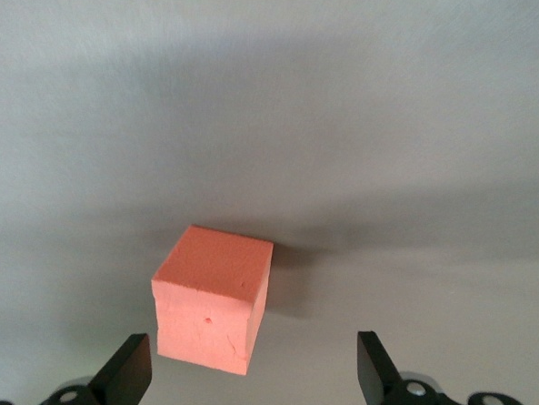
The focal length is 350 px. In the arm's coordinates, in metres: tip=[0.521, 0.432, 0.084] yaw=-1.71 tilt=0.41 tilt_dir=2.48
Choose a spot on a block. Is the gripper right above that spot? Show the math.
Block: pixel (213, 300)
Spot straight below the gripper: (285, 247)
Error right in the picture ≈ -0.027 m
Error up in the picture ≈ 0.003 m
Picture right, in the arm's axes = (cos(yaw), sin(yaw)) = (cos(-1.71), sin(-1.71)) = (-0.139, -0.990)
Picture up, in the arm's axes = (-sin(yaw), cos(yaw)) = (0.990, -0.139)
Move = error right × picture right + error up × picture up = -0.027 × (-0.139, -0.990) + 0.003 × (0.990, -0.139) = (0.007, 0.026) m
New position = tip + move = (0.521, 0.432) + (0.007, 0.026) = (0.528, 0.458) m
Length of the move = √(0.007² + 0.026²) = 0.027 m
Lined up (within 0.02 m)? 0.027 ≥ 0.02, so no
